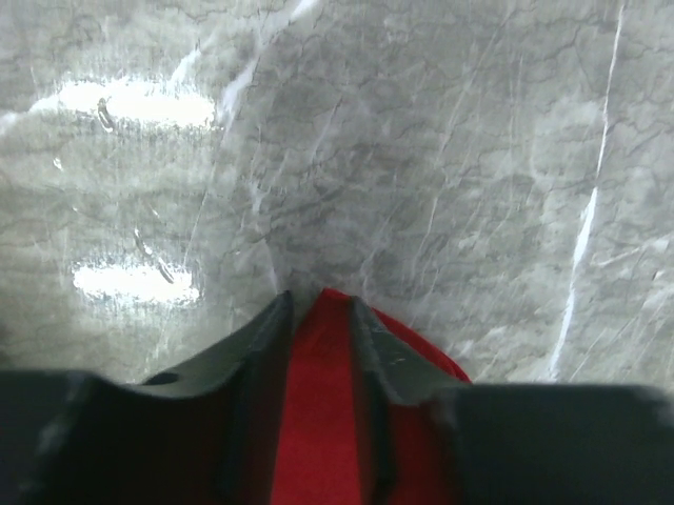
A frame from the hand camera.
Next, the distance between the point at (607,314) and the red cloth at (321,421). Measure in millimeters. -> Somewhere around 134 millimeters.
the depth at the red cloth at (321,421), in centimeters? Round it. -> About 17 centimeters.
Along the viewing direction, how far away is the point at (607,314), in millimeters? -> About 182 millimeters.
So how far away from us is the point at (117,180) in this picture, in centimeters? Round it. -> Somewhere near 13 centimeters.
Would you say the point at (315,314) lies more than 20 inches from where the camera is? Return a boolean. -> False
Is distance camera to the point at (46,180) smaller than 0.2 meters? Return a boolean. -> True
